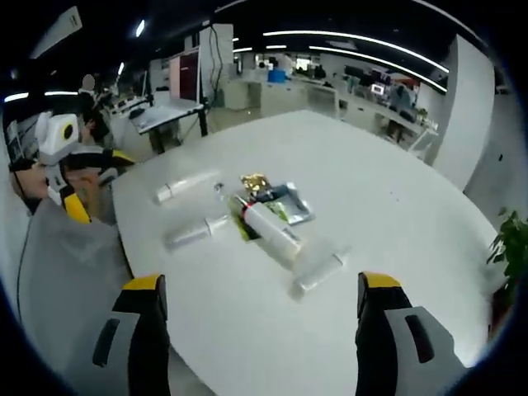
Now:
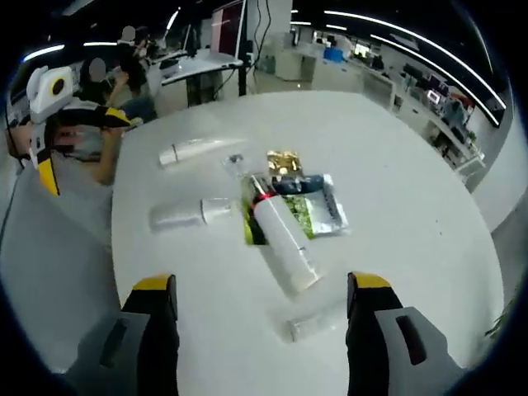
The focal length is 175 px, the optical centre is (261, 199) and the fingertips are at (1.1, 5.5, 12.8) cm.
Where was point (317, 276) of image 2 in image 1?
[299, 246]
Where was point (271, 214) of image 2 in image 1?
[258, 215]
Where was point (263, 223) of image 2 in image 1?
[253, 225]
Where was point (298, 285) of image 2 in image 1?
[289, 256]
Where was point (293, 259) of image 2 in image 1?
[280, 239]
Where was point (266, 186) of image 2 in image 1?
[248, 199]
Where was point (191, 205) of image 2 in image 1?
[198, 223]
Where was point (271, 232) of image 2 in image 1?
[260, 229]
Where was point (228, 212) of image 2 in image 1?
[226, 222]
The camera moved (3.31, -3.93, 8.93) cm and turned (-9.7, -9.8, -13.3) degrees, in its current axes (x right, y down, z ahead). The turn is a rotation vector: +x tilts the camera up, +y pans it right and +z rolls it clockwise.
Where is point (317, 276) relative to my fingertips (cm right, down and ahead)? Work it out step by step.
Same point in image 1: (299, 246)
Lens distortion: too large to triangulate
Depth by eye ≈ 16.7 cm
Right of the camera ≈ 6.0 cm
Down from the camera ≈ 8.3 cm
Offset = (right, down, depth) − fingertips = (6.0, 8.3, 16.7) − (1.1, 5.5, 12.8) = (4.9, 2.8, 3.9) cm
Between the fingers? no
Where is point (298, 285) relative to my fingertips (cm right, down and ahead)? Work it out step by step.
Same point in image 1: (289, 256)
Lens distortion: too large to triangulate
Depth by eye ≈ 17.3 cm
Right of the camera ≈ 4.1 cm
Down from the camera ≈ 9.4 cm
Offset = (right, down, depth) − fingertips = (4.1, 9.4, 17.3) − (1.1, 5.5, 12.8) = (3.0, 3.9, 4.5) cm
Between the fingers? no
